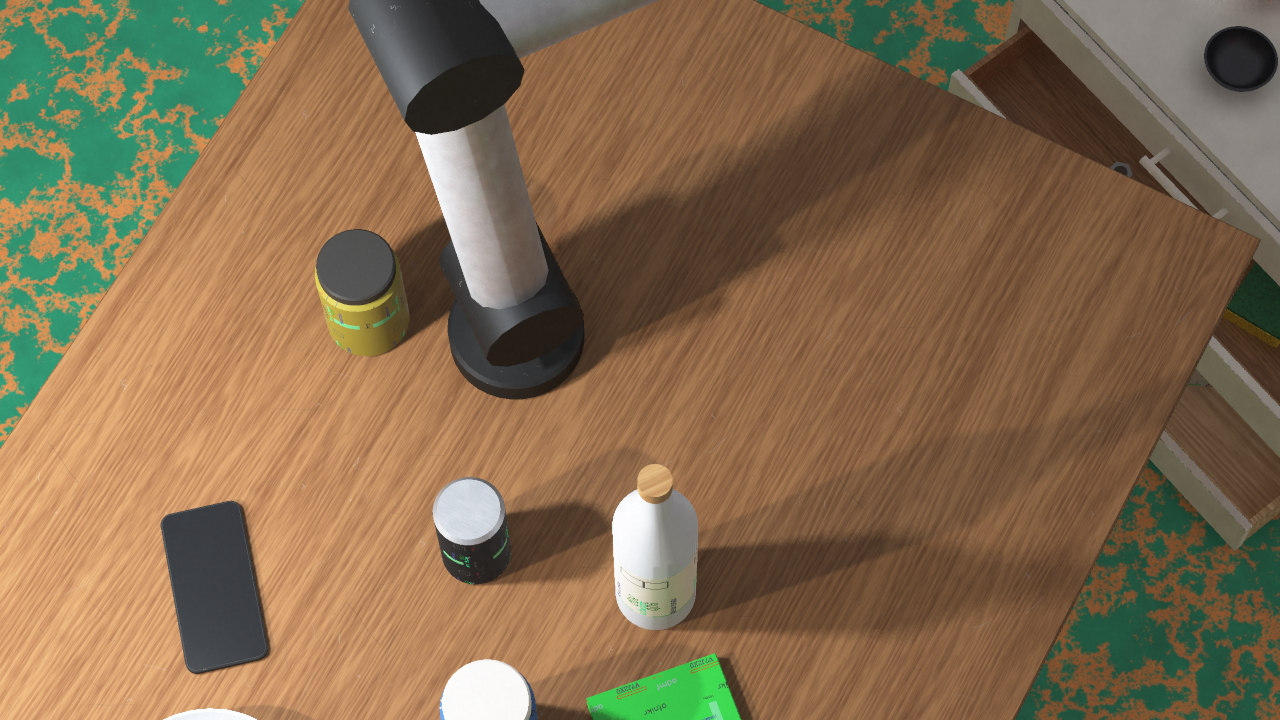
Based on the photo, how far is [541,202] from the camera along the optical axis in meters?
2.83

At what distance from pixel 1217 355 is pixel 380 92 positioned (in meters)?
1.02

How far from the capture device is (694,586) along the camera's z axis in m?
2.62

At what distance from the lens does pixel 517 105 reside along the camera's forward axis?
9.417 feet

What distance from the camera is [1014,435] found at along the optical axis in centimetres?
272.7

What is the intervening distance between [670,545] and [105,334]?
658 millimetres

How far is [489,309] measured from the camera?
8.568 ft

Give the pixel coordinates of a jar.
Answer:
(362, 292)

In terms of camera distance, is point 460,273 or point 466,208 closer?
point 466,208

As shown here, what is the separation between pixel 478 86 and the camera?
2.17 m

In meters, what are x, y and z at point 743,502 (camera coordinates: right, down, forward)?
(0.099, 0.136, 2.703)

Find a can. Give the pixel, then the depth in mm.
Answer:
[472, 530], 2564 mm

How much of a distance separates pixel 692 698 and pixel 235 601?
440 mm

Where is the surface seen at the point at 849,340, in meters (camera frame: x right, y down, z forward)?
(0.205, -0.019, 2.767)

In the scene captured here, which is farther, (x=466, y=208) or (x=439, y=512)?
(x=439, y=512)

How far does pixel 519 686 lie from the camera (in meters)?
2.49

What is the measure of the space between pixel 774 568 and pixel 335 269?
19.72 inches

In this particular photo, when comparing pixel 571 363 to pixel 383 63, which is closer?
pixel 383 63

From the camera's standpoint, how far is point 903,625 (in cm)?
265.4
